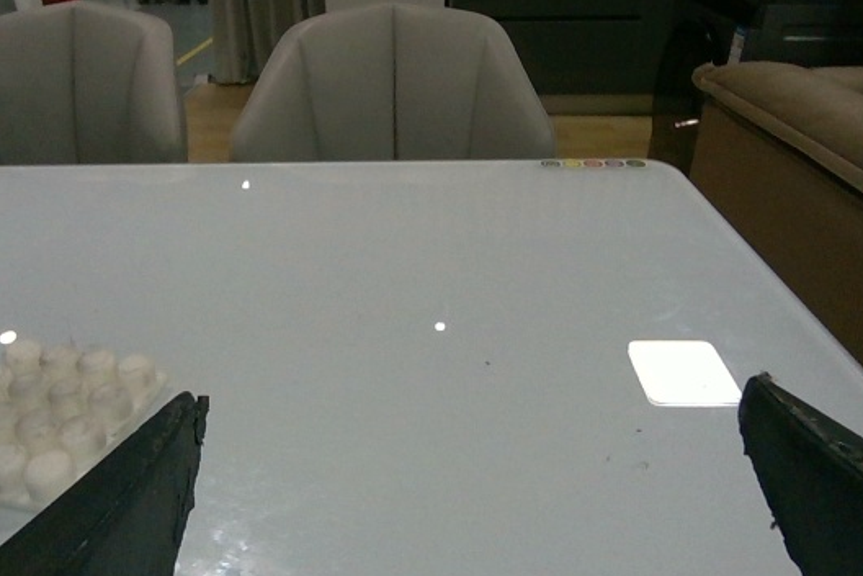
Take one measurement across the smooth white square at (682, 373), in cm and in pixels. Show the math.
True size ≈ 7.2 cm
Opposite edges: (638, 373), (729, 373)
Size in pixels = 729 − 638 = 91 px
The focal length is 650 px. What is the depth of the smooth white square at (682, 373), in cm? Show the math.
Distance from the camera = focal length × true size / size in pixels = 650 × 7.2 / 91 = 51.4 cm
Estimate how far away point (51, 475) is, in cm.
38.9
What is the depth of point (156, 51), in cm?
101.3
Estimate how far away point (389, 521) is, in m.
0.39
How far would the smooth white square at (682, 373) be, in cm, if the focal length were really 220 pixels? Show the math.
Distance from the camera = focal length × true size / size in pixels = 220 × 7.2 / 91 = 17.4 cm
